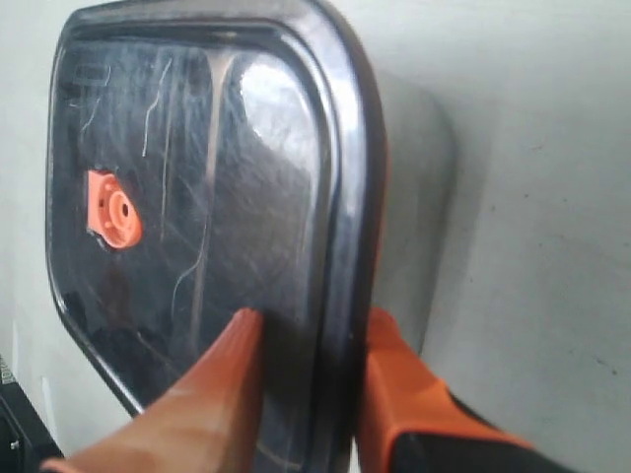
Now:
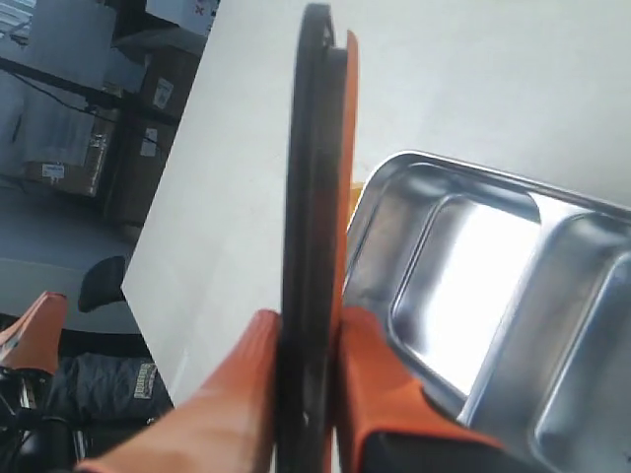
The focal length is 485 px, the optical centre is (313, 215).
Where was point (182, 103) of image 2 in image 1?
out of view
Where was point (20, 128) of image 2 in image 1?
out of view
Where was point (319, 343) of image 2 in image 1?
moved
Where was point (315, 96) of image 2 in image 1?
moved
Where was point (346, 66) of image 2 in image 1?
moved
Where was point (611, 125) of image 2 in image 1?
out of view
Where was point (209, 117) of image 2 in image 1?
out of view
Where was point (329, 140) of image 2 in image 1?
moved
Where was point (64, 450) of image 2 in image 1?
out of view
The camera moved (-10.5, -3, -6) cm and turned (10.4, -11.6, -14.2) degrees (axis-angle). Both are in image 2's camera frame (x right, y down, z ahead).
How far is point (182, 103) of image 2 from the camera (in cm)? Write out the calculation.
Match in image 1: out of view, so can't triangulate
Estimated depth: about 177.6 cm
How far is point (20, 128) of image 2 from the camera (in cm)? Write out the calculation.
Match in image 1: out of view, so can't triangulate
Estimated depth: about 172.0 cm
